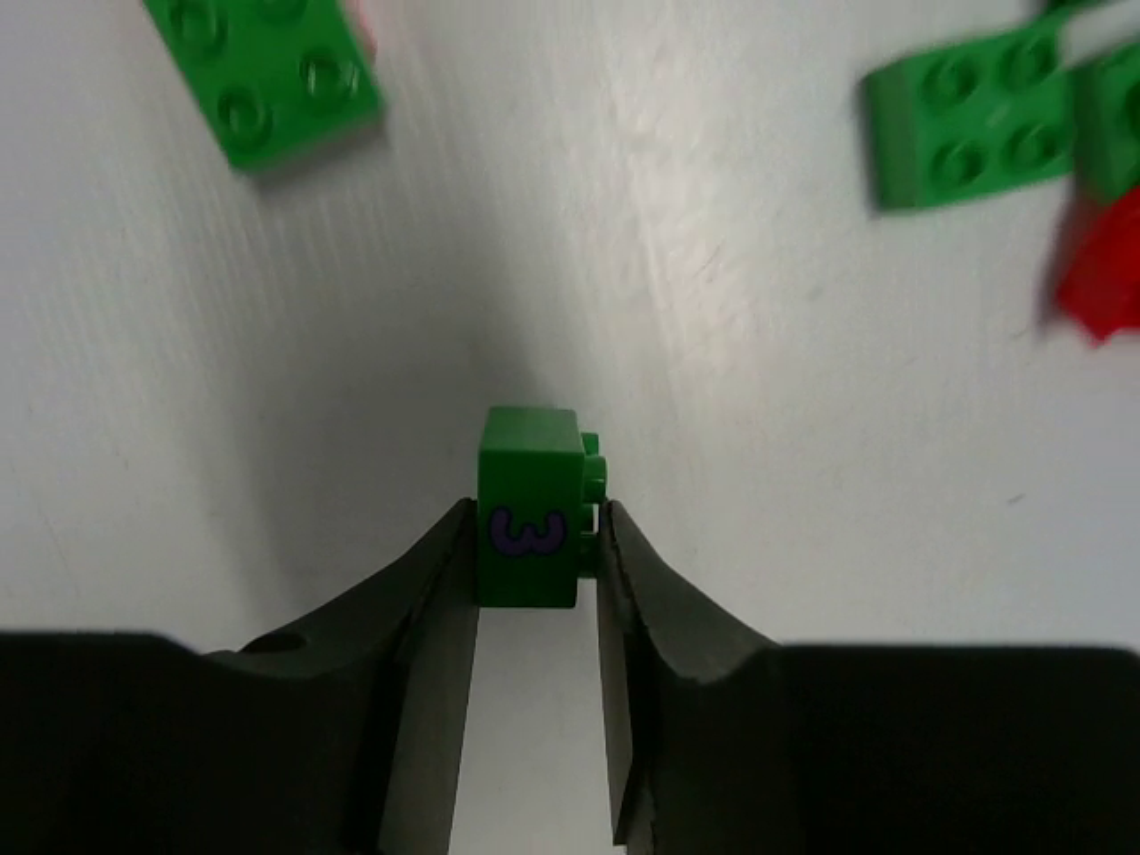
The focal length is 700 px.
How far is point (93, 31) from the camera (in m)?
0.145
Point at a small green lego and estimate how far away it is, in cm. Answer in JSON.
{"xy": [529, 506], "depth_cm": 12.7}
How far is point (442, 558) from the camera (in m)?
0.108
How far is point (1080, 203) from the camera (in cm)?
16.4
